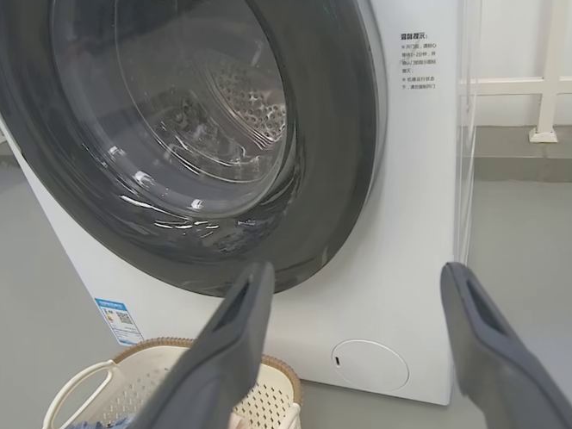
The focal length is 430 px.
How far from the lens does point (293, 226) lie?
417mm

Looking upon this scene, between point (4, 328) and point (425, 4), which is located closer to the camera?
point (425, 4)

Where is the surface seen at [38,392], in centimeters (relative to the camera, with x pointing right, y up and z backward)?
(-39.6, -28.6, -72.6)

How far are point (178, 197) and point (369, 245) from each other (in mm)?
238

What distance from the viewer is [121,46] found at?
482 millimetres

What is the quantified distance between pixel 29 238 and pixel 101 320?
0.517 m

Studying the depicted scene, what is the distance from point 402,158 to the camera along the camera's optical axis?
370mm

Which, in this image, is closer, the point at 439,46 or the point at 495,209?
the point at 439,46

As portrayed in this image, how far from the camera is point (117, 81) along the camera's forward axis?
1.675ft

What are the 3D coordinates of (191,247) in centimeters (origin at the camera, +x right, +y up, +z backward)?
(-10.6, -3.8, -49.9)

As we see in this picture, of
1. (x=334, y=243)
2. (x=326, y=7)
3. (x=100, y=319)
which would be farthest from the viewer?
(x=100, y=319)

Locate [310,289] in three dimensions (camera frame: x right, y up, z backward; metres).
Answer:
(0.029, -0.089, -0.508)

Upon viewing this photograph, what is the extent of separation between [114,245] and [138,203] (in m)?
0.071

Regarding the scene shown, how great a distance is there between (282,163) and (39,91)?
0.302 metres

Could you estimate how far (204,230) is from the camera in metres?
0.491

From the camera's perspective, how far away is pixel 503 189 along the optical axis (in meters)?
0.992

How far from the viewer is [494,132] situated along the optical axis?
41.98 inches

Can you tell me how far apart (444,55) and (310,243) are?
0.206 metres

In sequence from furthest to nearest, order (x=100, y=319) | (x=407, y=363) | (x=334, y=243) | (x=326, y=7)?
(x=100, y=319) → (x=407, y=363) → (x=334, y=243) → (x=326, y=7)

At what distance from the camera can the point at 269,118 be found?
1.481ft

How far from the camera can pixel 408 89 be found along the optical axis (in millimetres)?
336

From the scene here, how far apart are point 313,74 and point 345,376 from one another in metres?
0.410

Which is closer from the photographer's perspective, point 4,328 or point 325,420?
point 325,420
